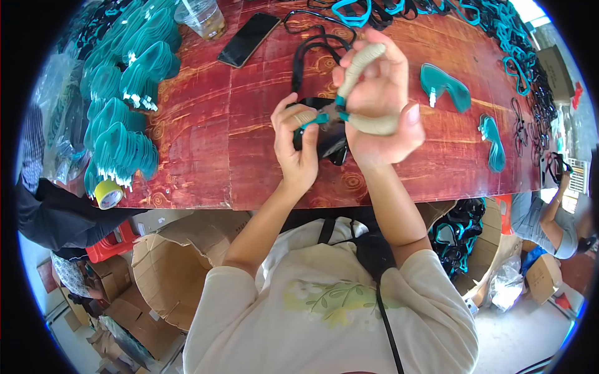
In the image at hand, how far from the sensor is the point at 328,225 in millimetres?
427

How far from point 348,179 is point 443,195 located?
0.767 feet

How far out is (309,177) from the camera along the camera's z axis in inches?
10.65

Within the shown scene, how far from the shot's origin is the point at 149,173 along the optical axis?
334 millimetres

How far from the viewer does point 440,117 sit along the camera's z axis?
1.113 feet

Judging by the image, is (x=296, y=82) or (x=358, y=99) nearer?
(x=358, y=99)

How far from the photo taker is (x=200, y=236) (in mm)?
598

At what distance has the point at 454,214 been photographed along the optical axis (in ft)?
2.018

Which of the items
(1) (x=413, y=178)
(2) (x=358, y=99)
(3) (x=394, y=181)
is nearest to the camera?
(2) (x=358, y=99)

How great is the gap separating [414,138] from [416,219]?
0.675ft

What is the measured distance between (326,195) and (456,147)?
335 mm

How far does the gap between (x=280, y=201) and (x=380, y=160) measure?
0.185 m

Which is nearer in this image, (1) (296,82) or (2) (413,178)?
(1) (296,82)

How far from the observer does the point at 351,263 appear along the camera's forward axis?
0.354m

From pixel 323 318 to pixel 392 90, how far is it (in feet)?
0.856

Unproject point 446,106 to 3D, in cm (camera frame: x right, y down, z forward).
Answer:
(32.5, -20.2, 33.9)

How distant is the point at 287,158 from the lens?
247 mm

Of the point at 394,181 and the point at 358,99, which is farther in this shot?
the point at 394,181

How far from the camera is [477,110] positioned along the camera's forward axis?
0.334 m

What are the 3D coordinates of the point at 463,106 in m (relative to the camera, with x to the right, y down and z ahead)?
(0.362, -0.201, 0.312)

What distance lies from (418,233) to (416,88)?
1.003 feet

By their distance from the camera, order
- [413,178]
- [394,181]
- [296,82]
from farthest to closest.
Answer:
[413,178]
[296,82]
[394,181]

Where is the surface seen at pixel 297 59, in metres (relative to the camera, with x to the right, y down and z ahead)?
(-0.024, -0.236, 0.284)
